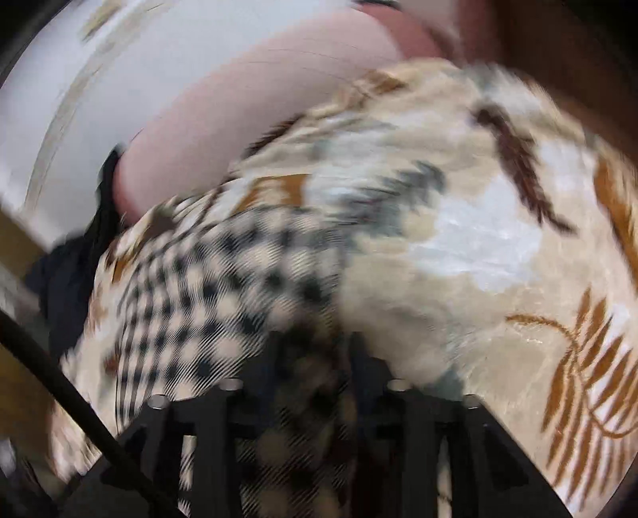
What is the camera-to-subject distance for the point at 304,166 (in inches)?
11.09

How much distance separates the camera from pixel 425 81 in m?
0.26

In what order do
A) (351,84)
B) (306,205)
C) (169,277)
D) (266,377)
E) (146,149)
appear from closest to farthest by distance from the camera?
(266,377) < (169,277) < (306,205) < (351,84) < (146,149)

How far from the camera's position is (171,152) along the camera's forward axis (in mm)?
396

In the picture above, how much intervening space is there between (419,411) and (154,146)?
59.5cm

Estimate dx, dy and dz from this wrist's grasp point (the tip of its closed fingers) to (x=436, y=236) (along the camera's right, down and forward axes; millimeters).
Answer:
(82, -63, 24)

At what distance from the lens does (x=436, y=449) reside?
4.7 cm

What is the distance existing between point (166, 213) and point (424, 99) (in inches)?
20.23

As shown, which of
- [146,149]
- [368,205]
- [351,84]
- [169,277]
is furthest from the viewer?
[146,149]

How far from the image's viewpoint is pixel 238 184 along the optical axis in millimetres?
357

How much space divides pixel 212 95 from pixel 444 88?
400 millimetres

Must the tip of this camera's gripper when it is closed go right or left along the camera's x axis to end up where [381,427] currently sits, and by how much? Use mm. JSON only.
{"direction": "right", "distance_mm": 19}

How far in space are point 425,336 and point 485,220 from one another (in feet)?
0.33

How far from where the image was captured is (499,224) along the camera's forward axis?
14.2 cm

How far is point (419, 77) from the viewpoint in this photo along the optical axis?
0.27 meters

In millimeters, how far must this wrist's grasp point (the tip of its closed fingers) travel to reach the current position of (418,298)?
68

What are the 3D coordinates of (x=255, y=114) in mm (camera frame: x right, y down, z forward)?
(-105, -286, 360)

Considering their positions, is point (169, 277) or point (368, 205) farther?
point (368, 205)

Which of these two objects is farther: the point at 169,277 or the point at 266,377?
the point at 169,277

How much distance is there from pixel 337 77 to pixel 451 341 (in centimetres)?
42.2

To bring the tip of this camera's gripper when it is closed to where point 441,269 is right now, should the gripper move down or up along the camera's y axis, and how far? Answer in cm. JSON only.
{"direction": "up", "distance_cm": 4.0}

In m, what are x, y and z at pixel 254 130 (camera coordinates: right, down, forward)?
(-0.108, -0.261, 0.380)

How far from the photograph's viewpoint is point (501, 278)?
0.11m

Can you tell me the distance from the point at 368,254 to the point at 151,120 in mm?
591

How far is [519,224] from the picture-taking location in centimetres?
13.4

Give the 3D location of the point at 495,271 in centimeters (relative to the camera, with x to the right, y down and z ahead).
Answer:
(10.4, -0.2, 11.3)
